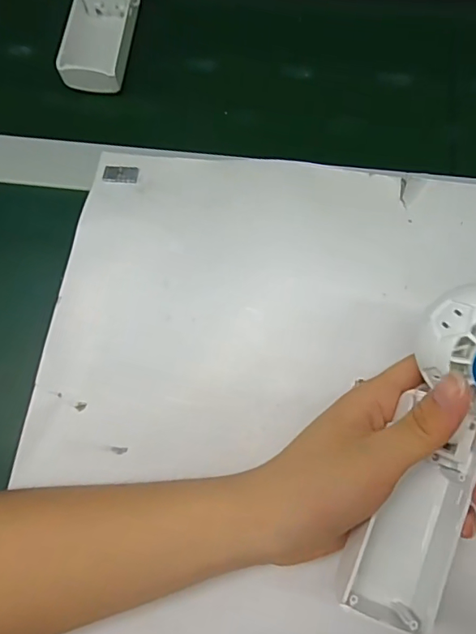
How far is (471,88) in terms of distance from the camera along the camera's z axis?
1.213 ft

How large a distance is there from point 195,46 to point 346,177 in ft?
0.60

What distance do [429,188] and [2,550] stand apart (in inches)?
12.81

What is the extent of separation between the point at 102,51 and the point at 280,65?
140 millimetres

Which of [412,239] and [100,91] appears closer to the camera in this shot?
[412,239]

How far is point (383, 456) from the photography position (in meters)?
0.22

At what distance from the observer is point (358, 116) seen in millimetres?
371

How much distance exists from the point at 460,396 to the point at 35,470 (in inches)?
9.79

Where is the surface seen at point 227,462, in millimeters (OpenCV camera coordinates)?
(-6, 86, 299)

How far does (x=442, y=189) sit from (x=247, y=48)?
0.665 ft

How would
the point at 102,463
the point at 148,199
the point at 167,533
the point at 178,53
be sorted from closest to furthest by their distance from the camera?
the point at 167,533
the point at 102,463
the point at 148,199
the point at 178,53

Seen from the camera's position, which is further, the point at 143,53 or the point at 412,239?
the point at 143,53

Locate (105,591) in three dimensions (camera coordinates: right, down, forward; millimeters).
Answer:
(-64, 133, 251)

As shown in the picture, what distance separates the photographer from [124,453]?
309mm

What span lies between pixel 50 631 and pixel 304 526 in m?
0.14

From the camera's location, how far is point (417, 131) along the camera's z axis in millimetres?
365

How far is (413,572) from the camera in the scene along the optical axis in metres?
0.26

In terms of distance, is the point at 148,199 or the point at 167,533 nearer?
the point at 167,533

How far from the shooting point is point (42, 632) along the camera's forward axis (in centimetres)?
25.3

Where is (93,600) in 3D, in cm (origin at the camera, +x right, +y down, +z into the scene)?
(-7.0, 13.8, 25.2)

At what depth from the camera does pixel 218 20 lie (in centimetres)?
44.0

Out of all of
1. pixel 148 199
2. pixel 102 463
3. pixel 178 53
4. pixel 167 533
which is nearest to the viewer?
pixel 167 533

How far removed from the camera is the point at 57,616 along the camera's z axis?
25.1 cm
